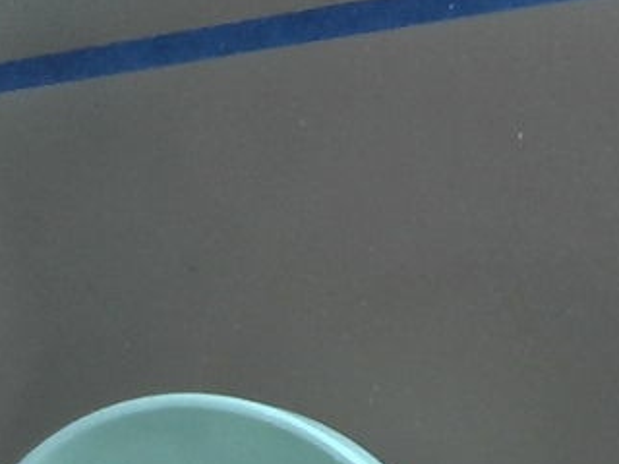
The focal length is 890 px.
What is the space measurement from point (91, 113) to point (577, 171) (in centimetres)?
15.8

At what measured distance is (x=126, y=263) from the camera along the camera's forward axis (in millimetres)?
293

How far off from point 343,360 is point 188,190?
73mm

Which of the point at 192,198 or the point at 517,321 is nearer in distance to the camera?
the point at 517,321

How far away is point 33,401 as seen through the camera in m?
0.302

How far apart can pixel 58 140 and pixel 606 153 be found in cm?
17.7

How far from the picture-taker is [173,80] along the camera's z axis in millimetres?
290

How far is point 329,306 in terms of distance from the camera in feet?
0.876

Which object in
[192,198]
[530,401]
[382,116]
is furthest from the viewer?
[192,198]

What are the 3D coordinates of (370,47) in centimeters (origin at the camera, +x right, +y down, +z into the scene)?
(1.8, -5.6, 26.7)

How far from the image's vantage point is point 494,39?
0.253 meters

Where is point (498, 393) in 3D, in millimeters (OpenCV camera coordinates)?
(53, 45, 248)

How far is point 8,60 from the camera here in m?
0.313

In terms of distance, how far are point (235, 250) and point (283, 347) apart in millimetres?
34

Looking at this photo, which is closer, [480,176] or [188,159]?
[480,176]

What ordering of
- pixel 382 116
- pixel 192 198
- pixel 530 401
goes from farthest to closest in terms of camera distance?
pixel 192 198
pixel 382 116
pixel 530 401

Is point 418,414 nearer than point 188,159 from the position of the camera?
Yes

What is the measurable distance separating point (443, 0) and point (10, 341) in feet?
0.587

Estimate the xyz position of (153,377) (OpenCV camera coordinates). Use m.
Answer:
(-0.048, 0.046, 0.287)

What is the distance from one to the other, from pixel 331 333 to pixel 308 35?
0.091 metres

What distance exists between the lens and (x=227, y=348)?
0.278 meters

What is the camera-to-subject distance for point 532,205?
0.247m

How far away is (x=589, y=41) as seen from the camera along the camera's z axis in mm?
243
